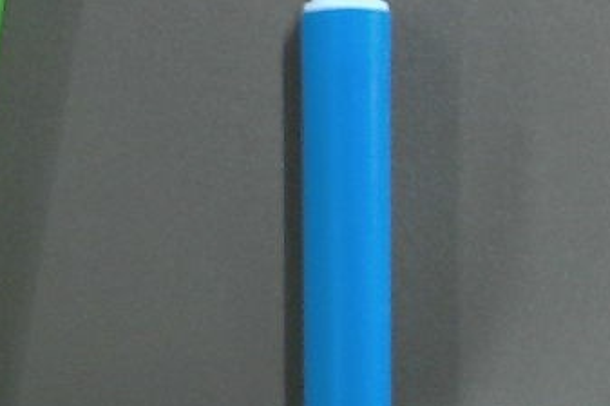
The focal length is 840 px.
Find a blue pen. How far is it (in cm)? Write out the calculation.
Pixel: (344, 13)
Edges: (305, 261), (390, 261)
Apparent size = 390 - 305 = 85 px
Real size ≈ 1.5 cm
Depth = focal length · real size / apparent size = 840 · 1.5 / 85 = 14.8 cm
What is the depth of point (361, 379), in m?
0.14
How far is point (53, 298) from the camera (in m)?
0.16
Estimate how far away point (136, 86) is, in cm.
15.6
